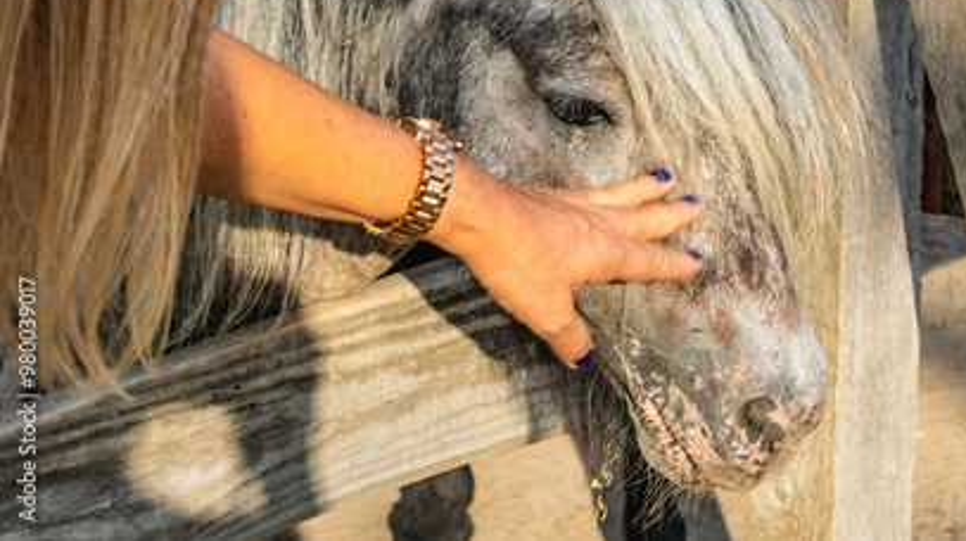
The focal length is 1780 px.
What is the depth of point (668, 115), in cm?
112.9
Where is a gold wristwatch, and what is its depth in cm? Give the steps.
Location: (430, 181)
Edges: (407, 240), (440, 124)
Apparent size = √((440 − 407)² + (240 − 124)²) = 121 px
Actual size ≈ 6.5 cm
Depth = focal length × actual size / apparent size = 1780 × 6.5 / 121 = 95.6 cm
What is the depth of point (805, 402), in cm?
112.9
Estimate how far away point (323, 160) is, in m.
0.919
